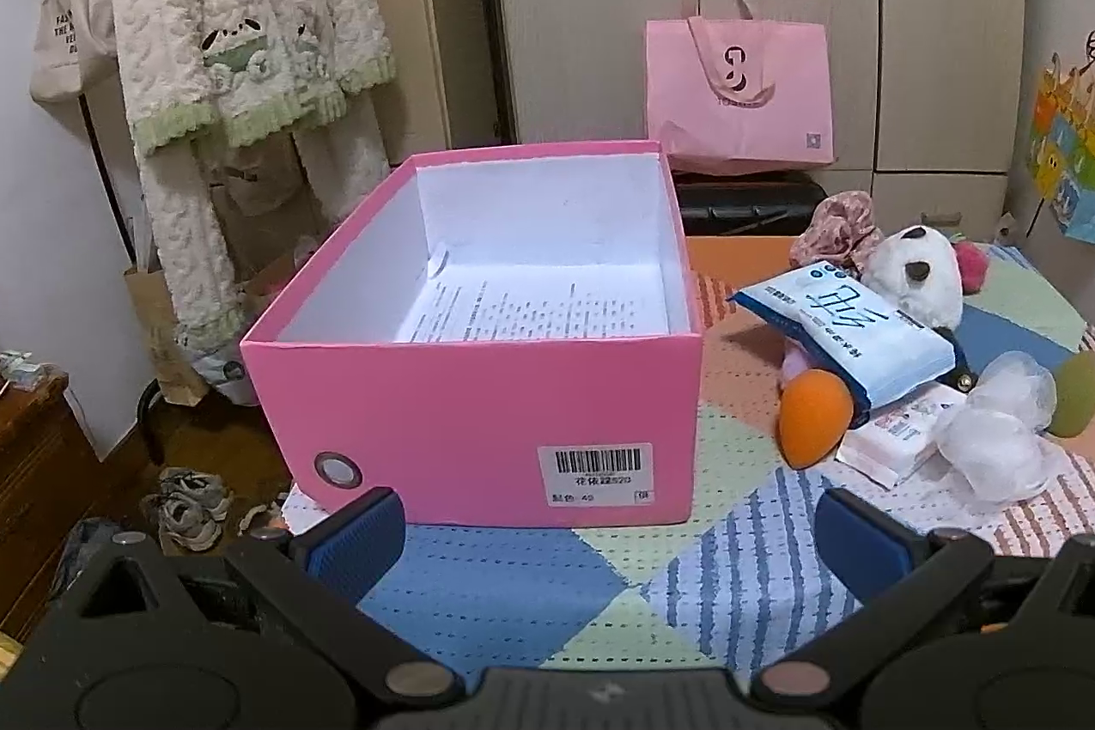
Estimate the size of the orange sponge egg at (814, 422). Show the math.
Actual size ~ 5.2 cm
Endpoints: (807, 467), (823, 370)
Size in the image = sqrt((823 - 807)**2 + (467 - 370)**2) = 98 px
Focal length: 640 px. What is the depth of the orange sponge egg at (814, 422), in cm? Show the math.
Distance from the camera = focal length * actual size / size in the image = 640 * 5.2 / 98 = 34.0 cm
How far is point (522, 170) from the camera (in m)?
0.492
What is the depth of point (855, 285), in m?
0.380
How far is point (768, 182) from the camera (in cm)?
105.4
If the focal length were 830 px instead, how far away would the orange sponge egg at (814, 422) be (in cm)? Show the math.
Distance from the camera = focal length * actual size / size in the image = 830 * 5.2 / 98 = 44.0 cm
